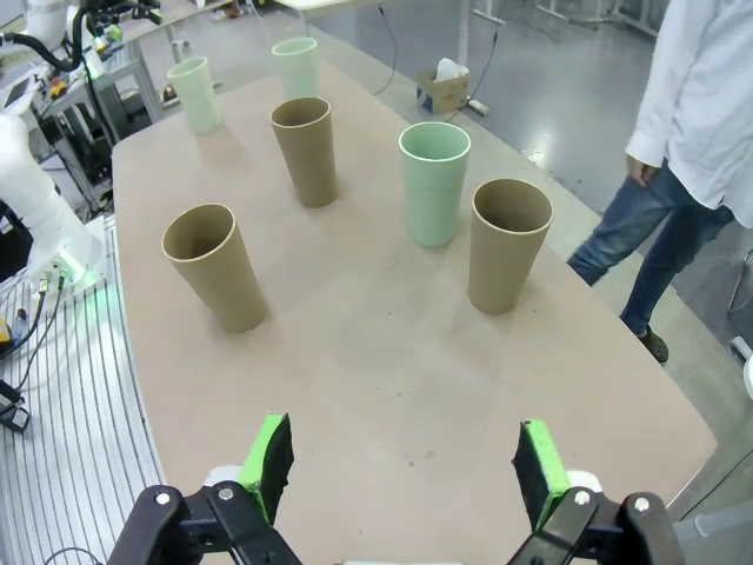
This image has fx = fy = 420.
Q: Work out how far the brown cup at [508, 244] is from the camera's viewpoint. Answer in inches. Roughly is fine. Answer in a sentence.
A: From the lens, the brown cup at [508, 244] is about 16 inches away.
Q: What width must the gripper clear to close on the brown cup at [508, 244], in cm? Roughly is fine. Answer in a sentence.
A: A gripper closing on the brown cup at [508, 244] needs an opening of about 8 centimeters.
